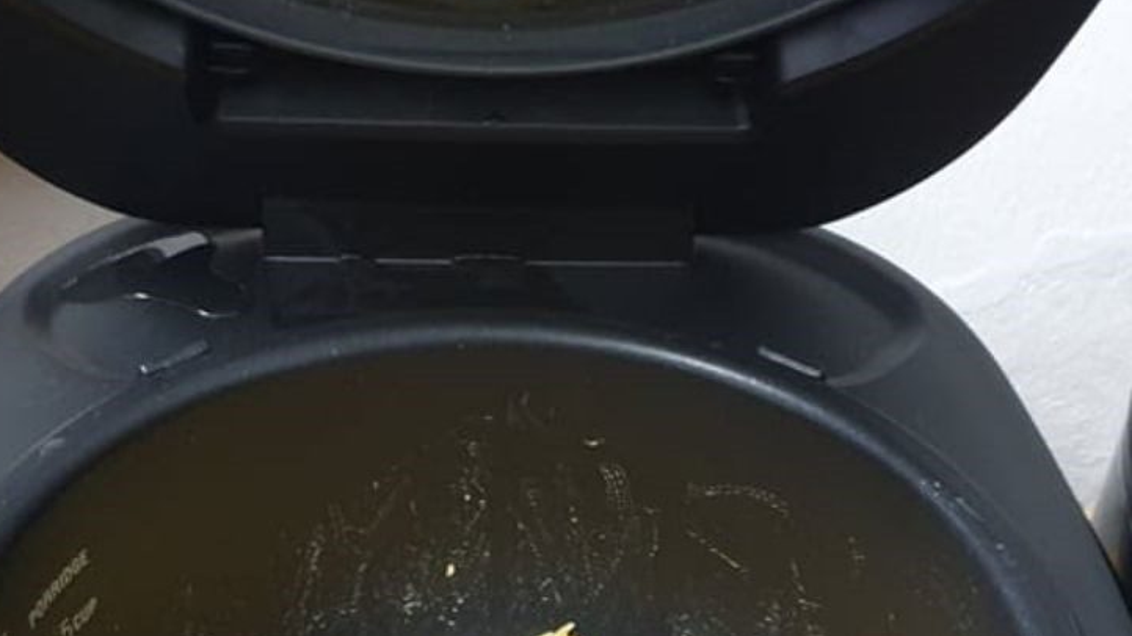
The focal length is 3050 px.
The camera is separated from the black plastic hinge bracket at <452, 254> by 28.1 in.
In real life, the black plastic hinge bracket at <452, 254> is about 3.9 in long.
